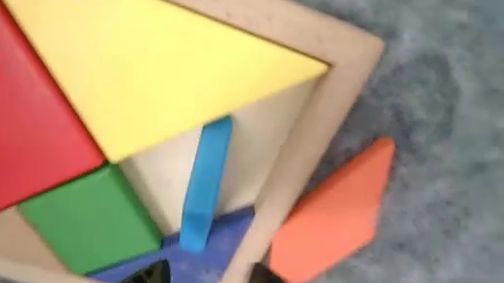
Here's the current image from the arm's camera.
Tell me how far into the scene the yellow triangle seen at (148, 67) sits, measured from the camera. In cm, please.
Roughly 11.9 centimetres.
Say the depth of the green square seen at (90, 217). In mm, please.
Looks like 147 millimetres.
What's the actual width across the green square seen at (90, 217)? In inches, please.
The green square seen at (90, 217): about 1.4 inches.
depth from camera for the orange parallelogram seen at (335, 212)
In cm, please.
Roughly 14.7 centimetres from the viewpoint.
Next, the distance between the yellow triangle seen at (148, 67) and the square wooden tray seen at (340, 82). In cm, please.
About 5.3 centimetres.
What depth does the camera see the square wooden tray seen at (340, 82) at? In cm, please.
Estimated at 12.2 centimetres.
